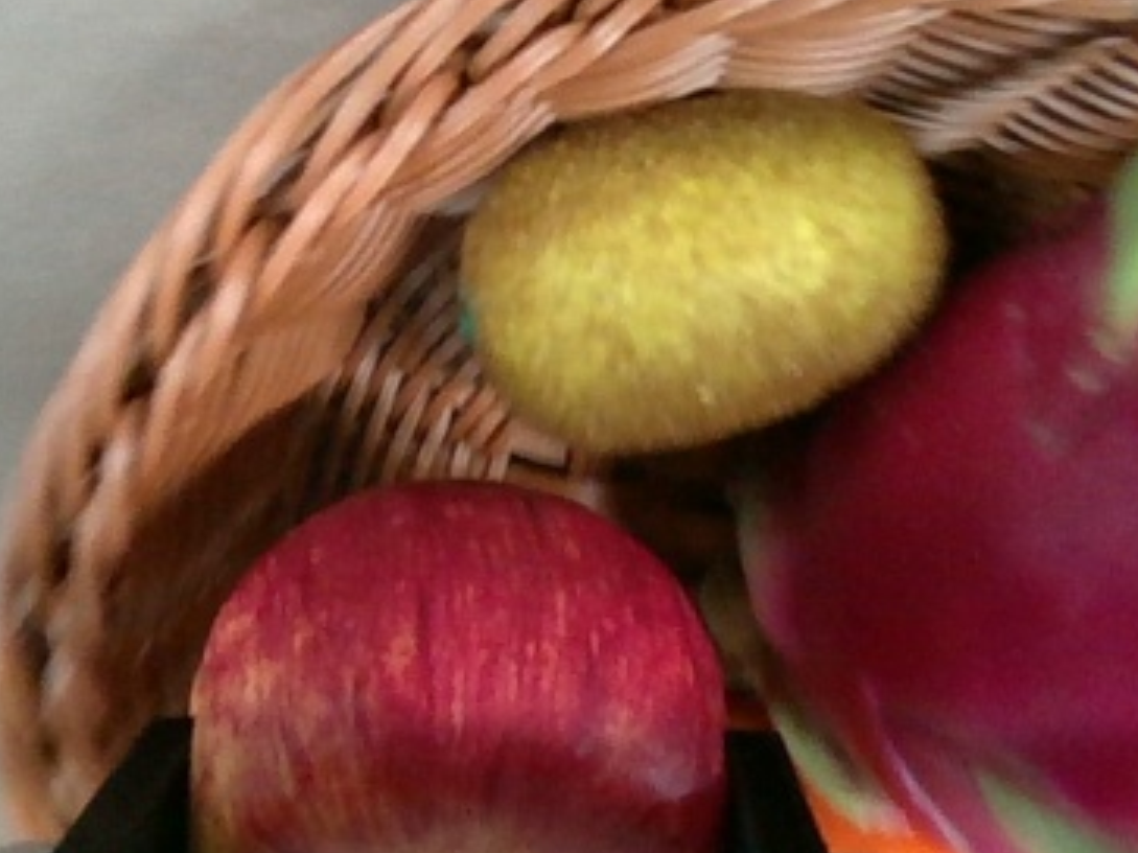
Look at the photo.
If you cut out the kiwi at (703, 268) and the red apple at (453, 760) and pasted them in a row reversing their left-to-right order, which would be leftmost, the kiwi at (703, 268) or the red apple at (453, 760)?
the kiwi

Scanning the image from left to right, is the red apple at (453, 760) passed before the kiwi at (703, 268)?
yes

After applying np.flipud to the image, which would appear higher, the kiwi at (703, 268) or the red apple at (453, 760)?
the red apple

